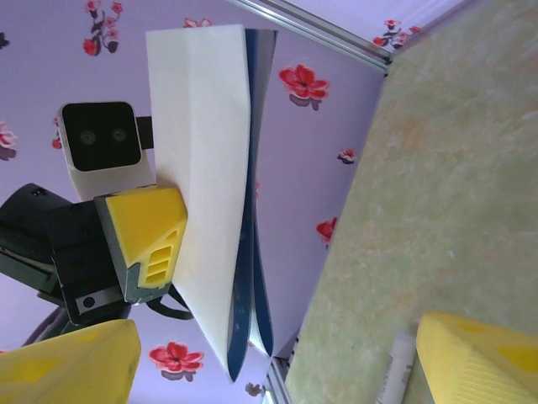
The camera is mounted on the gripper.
To place the stick seen at (399,371) at the letter seen at (202,168), the robot would have to move it horizontally to the left in the image.
toward the letter seen at (202,168), the camera-relative depth direction for the stick seen at (399,371): closer
Toward the letter seen at (202,168), the stick seen at (399,371) must move in the image in this vertical direction: up.
